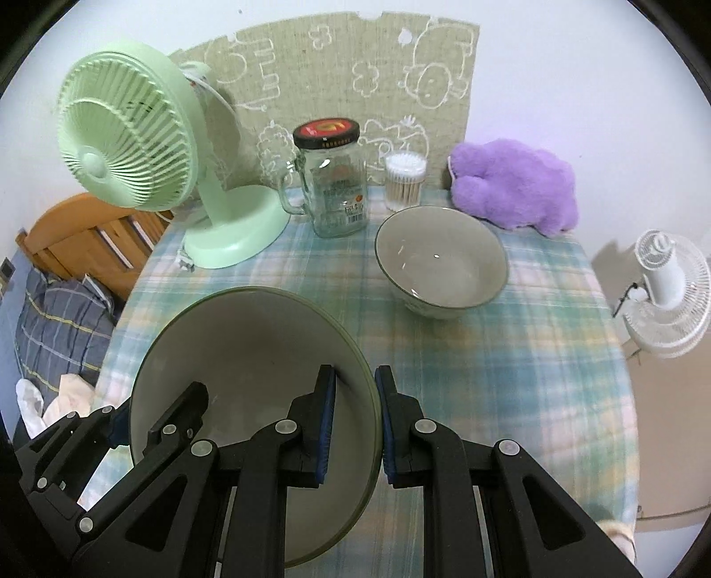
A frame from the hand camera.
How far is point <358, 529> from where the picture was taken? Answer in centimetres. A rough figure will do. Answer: 17 cm.
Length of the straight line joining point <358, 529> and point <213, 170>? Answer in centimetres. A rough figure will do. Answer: 42 cm.
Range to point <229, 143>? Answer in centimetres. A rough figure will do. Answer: 35 cm.
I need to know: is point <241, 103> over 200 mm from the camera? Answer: Yes.
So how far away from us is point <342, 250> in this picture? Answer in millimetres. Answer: 335 mm.
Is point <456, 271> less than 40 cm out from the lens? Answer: Yes.
